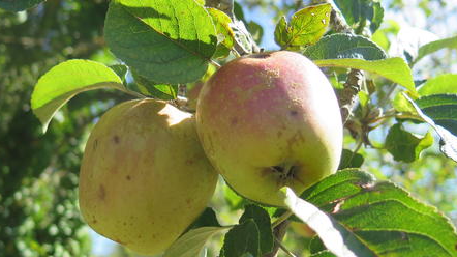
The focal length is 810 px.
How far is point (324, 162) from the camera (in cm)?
38.4
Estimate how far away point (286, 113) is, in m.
0.377
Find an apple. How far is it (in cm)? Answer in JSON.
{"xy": [271, 125], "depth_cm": 37.4}
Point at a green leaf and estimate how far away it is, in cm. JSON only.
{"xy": [378, 68], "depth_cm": 40.6}
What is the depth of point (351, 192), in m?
0.379
